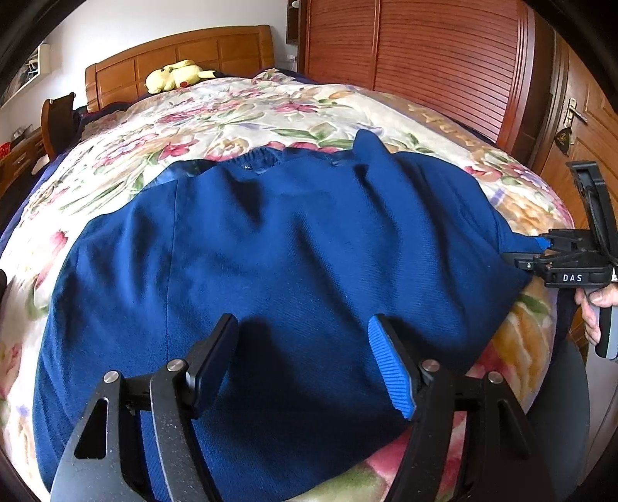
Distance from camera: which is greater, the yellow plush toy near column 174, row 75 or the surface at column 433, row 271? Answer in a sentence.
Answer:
It would be the yellow plush toy near column 174, row 75.
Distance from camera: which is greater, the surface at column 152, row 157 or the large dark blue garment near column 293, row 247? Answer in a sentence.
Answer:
It would be the surface at column 152, row 157.
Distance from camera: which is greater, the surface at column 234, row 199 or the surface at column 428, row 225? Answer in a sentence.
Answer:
It would be the surface at column 234, row 199.
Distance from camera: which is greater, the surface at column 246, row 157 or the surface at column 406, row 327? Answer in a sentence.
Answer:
It would be the surface at column 246, row 157.
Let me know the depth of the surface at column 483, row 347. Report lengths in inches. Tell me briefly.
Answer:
Approximately 4.1 inches.
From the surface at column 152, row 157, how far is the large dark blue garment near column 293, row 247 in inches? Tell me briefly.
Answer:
Best guess: 16.7 inches.
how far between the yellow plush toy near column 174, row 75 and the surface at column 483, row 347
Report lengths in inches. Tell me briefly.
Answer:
65.2 inches or so.
